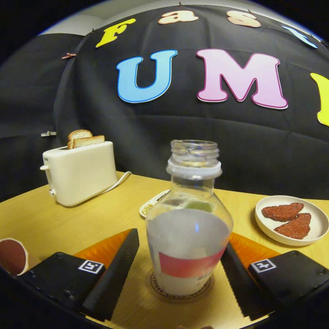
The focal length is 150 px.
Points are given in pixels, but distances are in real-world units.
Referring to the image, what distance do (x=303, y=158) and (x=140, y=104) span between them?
71.5 cm

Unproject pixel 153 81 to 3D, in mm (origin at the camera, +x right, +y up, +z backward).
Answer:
(-58, 411, -551)

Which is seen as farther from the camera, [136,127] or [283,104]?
[136,127]

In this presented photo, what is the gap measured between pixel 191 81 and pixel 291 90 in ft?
1.317

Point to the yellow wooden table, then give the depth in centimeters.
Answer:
(65, 219), 29.2 centimeters

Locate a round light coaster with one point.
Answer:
[180, 297]

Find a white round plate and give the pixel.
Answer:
(292,220)

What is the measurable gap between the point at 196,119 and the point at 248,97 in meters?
0.221

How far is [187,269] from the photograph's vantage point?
0.079 m

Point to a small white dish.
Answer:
[153, 202]

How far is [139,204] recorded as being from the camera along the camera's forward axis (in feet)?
1.209

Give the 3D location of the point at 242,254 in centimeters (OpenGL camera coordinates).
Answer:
(5.6, -7.8, -8.1)

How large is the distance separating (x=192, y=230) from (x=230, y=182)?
50.7cm

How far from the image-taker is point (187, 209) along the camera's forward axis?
0.085 m

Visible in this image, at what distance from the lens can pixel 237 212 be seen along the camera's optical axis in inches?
11.40

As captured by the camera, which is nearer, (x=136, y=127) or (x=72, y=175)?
(x=72, y=175)

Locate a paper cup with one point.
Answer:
(11,256)

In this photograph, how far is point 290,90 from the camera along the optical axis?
0.339 meters

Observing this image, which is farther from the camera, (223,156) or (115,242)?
(223,156)

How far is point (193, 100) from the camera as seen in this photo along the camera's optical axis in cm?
50.9

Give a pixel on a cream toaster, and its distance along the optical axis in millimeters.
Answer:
[80, 173], 360 millimeters

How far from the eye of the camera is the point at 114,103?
655 mm

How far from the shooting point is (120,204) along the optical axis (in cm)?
37.3
